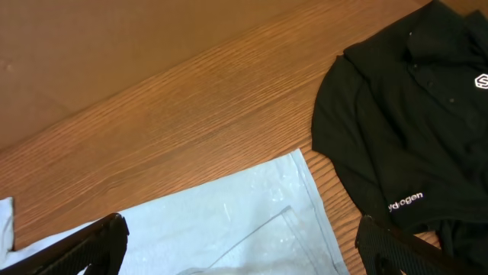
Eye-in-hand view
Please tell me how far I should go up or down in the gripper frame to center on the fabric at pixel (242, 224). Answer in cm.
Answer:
down: 17.7
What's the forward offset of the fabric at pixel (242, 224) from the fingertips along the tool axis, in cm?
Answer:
18.4
